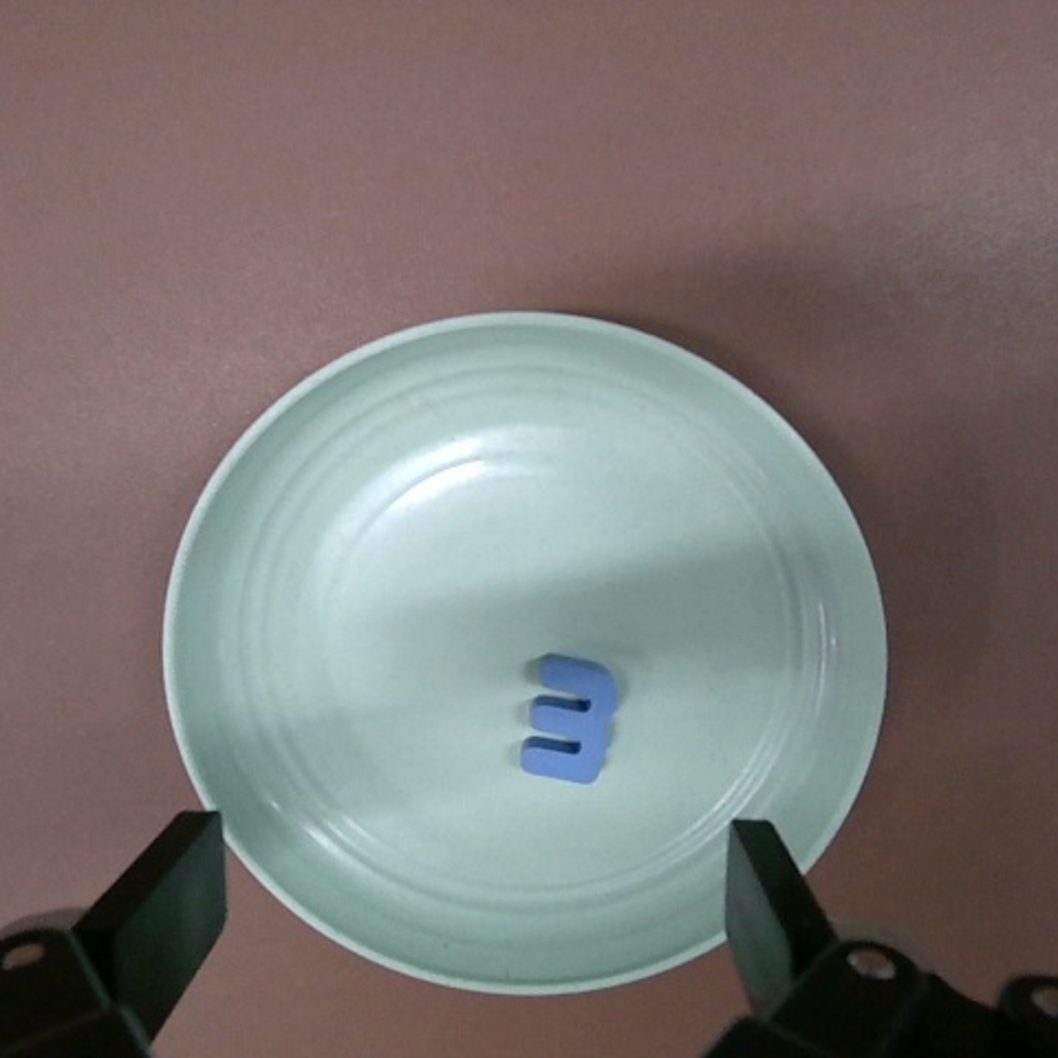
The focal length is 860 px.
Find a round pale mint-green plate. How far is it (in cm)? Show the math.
Position in the image: (492, 494)
Edges: (255, 875), (788, 427)
Apparent size = √((788 − 255)² + (875 − 427)²) = 696 px
Real size ≈ 19.8 cm
Depth = focal length × real size ÷ apparent size = 860 × 19.8 ÷ 696 = 24.5 cm
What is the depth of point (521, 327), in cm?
21.8
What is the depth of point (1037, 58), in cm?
22.3
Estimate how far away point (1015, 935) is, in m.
0.28
